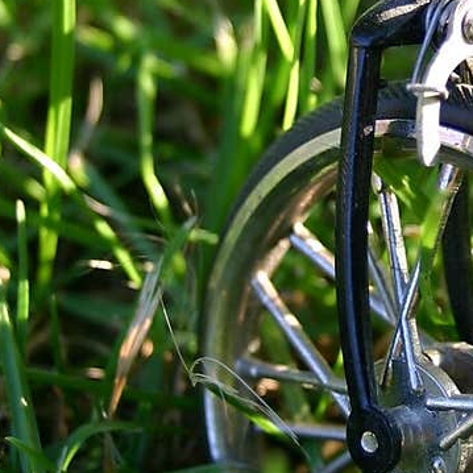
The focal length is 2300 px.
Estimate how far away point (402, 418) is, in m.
0.19
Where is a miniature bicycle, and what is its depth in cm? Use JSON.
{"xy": [440, 190], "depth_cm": 19.0}
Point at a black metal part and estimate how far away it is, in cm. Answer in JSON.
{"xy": [353, 219], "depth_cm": 18.7}
